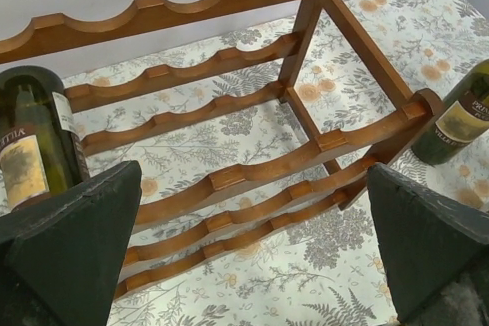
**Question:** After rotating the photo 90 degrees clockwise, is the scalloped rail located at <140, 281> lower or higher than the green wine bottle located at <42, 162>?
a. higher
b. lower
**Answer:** b.

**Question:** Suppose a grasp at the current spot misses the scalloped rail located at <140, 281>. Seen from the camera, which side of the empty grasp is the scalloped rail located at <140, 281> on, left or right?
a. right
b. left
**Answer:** b.

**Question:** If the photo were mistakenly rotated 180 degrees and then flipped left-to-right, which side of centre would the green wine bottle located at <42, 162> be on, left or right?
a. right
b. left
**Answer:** b.

